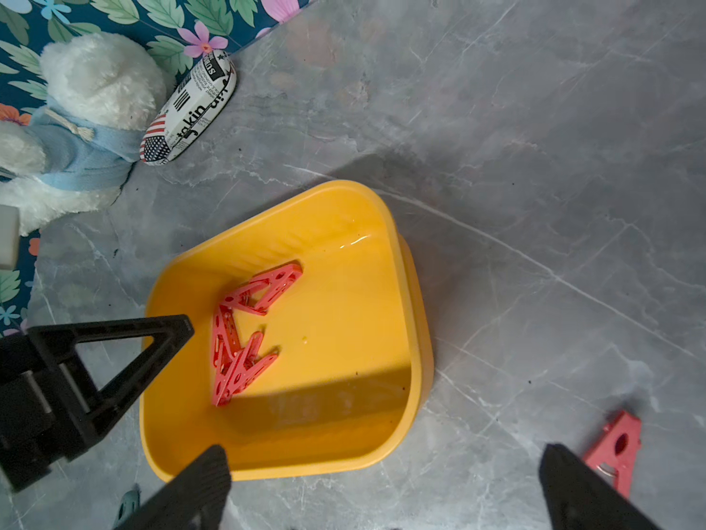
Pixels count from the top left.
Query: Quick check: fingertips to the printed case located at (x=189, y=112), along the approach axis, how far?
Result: 347 mm
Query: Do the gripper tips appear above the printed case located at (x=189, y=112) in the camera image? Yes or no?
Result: No
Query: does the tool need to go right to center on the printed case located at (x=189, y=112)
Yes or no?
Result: No
